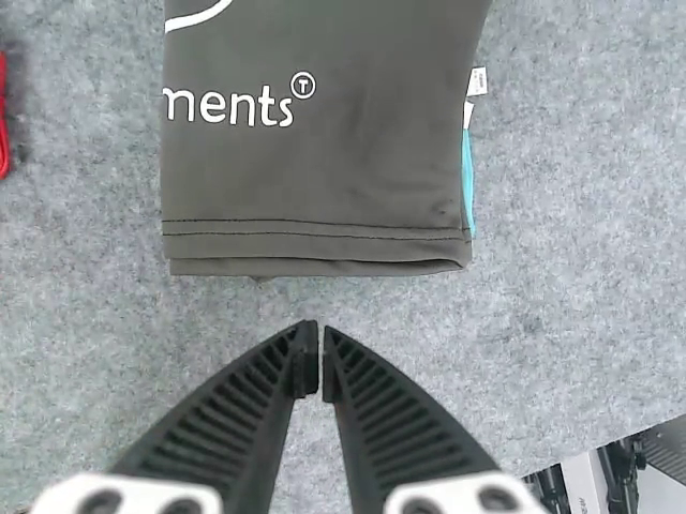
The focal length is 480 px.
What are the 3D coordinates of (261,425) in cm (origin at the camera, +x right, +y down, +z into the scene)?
(-1.8, 3.2, 9.3)

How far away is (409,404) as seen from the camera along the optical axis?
0.102 meters

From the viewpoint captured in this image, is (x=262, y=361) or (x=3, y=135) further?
(x=3, y=135)

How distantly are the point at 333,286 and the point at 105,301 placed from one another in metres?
0.123

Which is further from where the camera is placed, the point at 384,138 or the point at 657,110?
the point at 657,110

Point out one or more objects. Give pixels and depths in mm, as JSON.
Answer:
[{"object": "dark shirt", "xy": [323, 140], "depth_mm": 235}]

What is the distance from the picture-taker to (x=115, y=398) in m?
0.266

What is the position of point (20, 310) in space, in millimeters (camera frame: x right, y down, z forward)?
(-173, 27, 251)

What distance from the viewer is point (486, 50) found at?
0.927 feet

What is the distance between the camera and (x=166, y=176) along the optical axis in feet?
0.733

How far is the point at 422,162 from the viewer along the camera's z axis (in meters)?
0.241

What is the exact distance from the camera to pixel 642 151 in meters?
0.313

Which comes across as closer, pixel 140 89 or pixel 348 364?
pixel 348 364

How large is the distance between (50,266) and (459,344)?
235 mm

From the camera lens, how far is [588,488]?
1045mm

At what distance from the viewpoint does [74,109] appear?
0.244 metres

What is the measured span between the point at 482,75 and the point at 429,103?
0.071m
